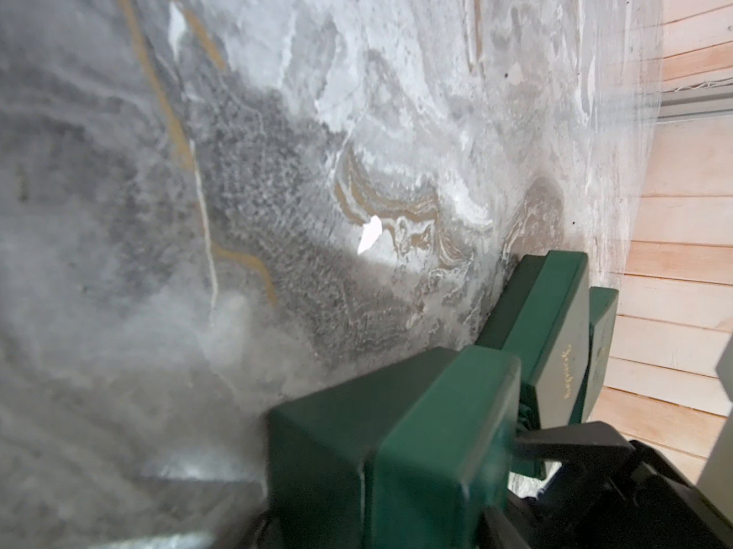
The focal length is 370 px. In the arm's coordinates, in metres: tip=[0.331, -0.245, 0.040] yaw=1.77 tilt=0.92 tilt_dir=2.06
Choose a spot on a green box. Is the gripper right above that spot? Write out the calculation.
Green box: pixel (409, 464)
Where the gripper would land: (379, 526)
Offset right in the image ≈ -0.007 m (measured parallel to the ground, though from here the point appears right of the landing spot)
Offset up in the image ≈ 0.027 m
Image right, in the arm's axes = (cos(yaw), sin(yaw)) = (cos(1.77), sin(1.77)) = (-0.198, 0.980)
Image up, in the arm's axes = (-sin(yaw), cos(yaw)) = (-0.980, -0.198)
Move = offset right * image right + offset up * image up = -0.007 * (-0.198, 0.980) + 0.027 * (-0.980, -0.198) = (-0.025, -0.012) m
Target = tip + move = (0.331, -0.245) + (-0.025, -0.012) = (0.306, -0.257) m
Length of the move = sqrt((-0.025)^2 + (-0.012)^2) = 0.028 m
Lined up (within 0.02 m)? 0.028 >= 0.02, so no
